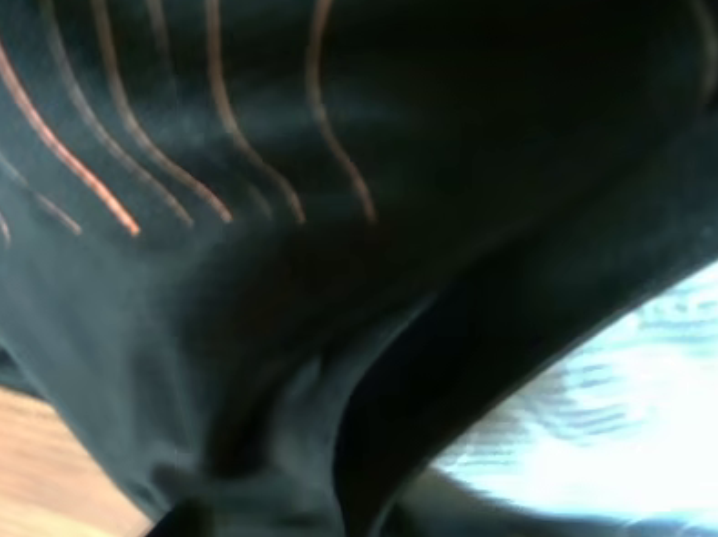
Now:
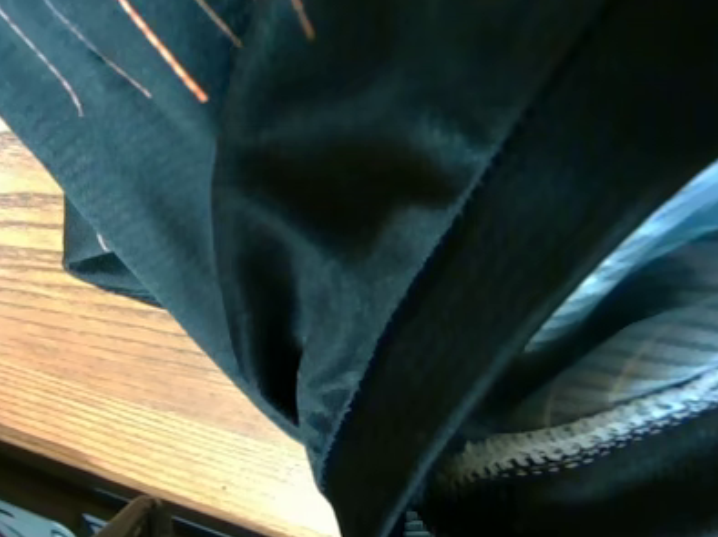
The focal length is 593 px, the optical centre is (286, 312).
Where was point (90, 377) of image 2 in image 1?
out of view
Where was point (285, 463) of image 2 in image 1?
out of view
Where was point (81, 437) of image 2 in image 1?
out of view
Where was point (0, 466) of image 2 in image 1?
out of view
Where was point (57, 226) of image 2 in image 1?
out of view
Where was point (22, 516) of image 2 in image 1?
out of view
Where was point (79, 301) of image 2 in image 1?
out of view
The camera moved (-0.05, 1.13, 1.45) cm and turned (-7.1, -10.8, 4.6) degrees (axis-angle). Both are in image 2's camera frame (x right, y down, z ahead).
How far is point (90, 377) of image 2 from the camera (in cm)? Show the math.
Match in image 1: out of view, so can't triangulate
Estimated depth ≈ 21.8 cm
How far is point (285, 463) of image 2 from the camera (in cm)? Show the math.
Match in image 1: out of view, so can't triangulate
Estimated depth ≈ 21.1 cm
